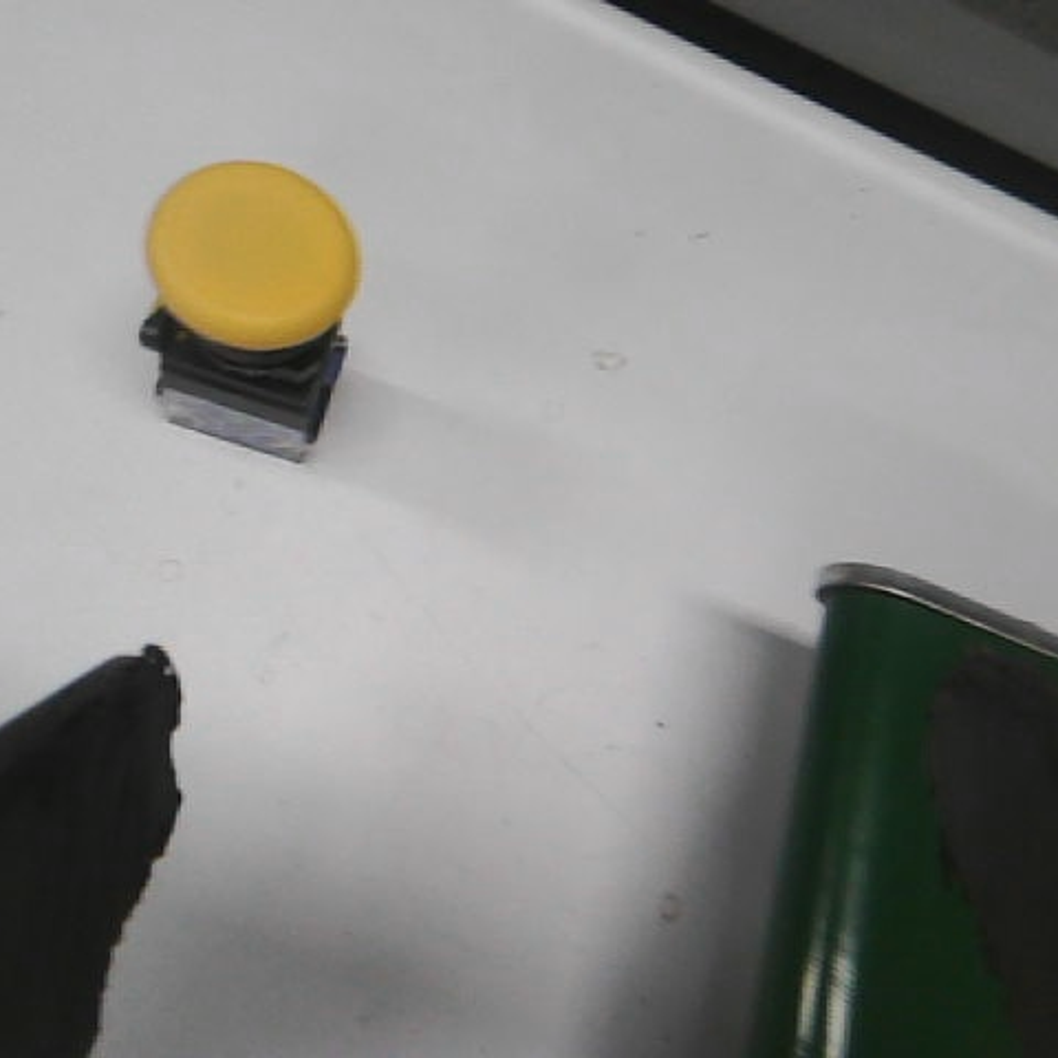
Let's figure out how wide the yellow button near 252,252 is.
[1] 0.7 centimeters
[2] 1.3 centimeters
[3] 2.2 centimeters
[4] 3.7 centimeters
4
